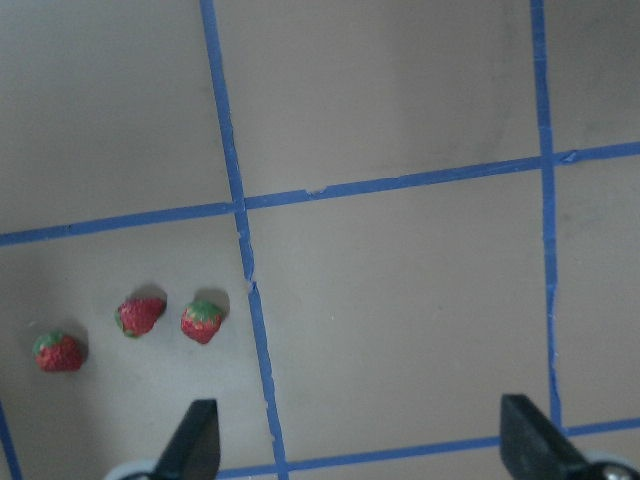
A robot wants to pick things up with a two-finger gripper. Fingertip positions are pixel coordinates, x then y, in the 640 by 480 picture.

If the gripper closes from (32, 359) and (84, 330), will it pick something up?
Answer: Yes

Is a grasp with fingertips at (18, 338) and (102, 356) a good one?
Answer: Yes

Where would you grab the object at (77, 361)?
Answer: [[59, 376], [62, 323]]

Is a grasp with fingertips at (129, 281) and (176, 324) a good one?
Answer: No

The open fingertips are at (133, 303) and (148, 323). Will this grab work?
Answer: No

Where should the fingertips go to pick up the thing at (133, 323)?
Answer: [[119, 290], [163, 336]]

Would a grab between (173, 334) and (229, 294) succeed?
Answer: Yes

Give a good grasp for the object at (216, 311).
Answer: [[176, 298], [229, 335]]

